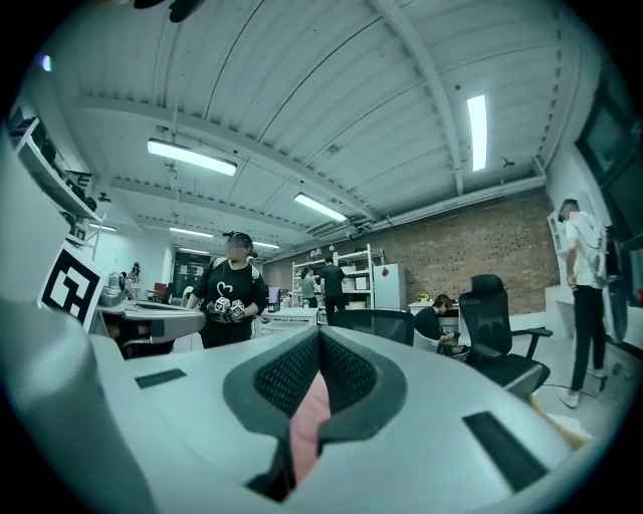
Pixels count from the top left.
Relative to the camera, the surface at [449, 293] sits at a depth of 2.33 m.
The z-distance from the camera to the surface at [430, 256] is 2.71 m.
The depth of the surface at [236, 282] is 1.07 m.
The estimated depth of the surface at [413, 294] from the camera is 2.84 m.
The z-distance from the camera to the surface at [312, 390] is 0.35 m.
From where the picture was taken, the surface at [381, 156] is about 1.85 m away.
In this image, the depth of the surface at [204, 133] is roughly 1.13 m.
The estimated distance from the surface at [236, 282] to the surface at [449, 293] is 3.38 m.
